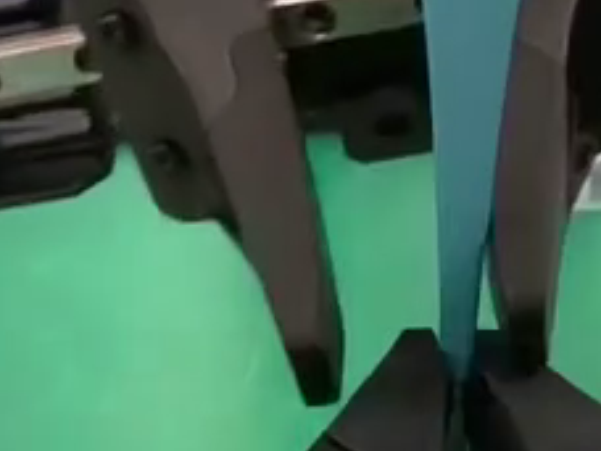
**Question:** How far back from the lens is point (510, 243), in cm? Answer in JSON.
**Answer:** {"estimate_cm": 10.2}

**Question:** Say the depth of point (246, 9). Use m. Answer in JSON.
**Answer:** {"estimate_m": 0.127}

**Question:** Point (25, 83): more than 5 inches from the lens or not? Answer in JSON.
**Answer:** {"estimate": true}

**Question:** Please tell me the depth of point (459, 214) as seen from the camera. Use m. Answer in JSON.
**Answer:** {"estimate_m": 0.087}

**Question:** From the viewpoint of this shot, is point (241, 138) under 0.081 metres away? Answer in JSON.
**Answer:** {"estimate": false}

